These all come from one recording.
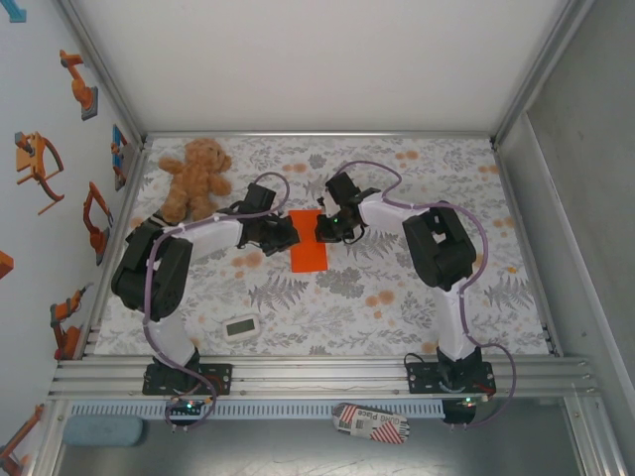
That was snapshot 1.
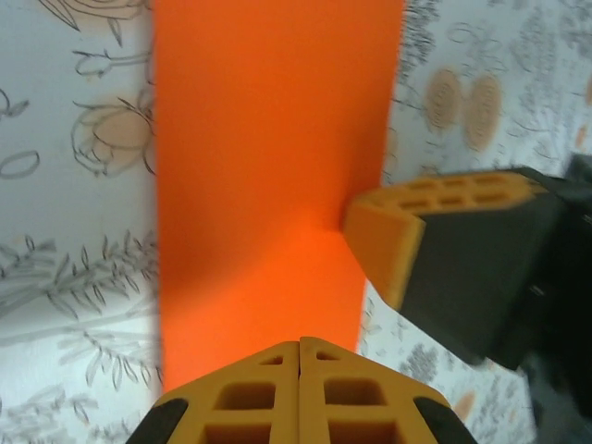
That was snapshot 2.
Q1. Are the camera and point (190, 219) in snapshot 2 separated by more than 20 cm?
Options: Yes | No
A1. No

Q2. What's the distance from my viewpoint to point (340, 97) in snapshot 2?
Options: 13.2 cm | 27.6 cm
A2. 13.2 cm

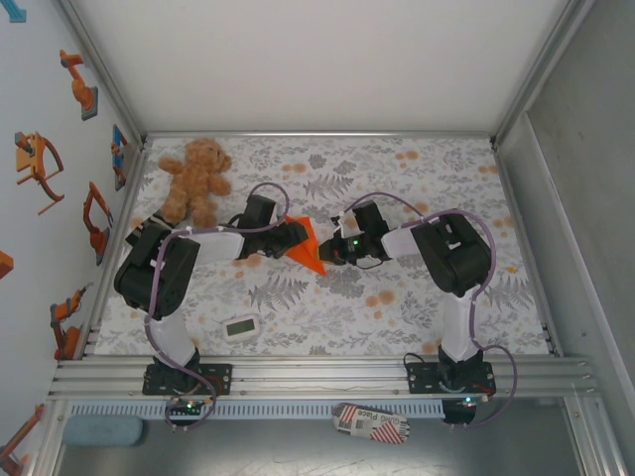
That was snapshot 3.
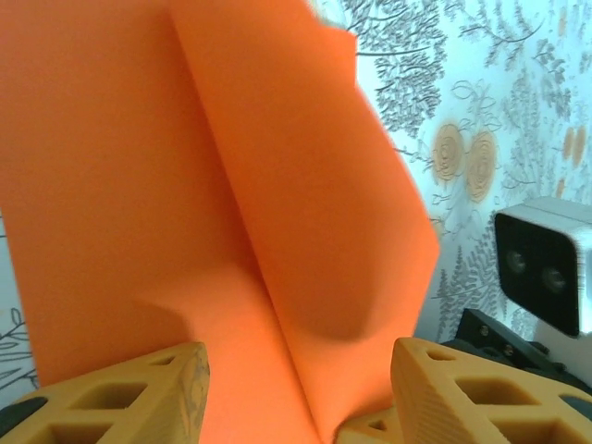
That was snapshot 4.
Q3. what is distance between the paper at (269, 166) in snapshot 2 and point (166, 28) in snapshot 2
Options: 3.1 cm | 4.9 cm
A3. 4.9 cm

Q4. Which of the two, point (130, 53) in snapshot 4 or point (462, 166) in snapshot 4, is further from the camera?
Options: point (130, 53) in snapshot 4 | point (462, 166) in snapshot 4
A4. point (462, 166) in snapshot 4

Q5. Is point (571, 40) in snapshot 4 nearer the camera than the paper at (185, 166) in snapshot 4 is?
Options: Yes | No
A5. No

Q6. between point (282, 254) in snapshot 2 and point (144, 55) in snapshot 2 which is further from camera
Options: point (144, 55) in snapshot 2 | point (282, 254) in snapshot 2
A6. point (282, 254) in snapshot 2

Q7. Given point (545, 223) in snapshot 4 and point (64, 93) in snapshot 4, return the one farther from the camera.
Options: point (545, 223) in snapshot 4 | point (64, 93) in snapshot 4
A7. point (545, 223) in snapshot 4

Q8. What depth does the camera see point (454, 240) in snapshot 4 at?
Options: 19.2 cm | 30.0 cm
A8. 19.2 cm

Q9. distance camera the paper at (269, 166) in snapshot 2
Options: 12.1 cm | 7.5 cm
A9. 12.1 cm

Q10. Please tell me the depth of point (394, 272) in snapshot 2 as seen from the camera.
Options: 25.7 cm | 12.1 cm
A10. 12.1 cm

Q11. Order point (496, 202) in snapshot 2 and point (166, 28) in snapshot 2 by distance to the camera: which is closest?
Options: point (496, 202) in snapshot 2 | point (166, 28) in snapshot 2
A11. point (166, 28) in snapshot 2

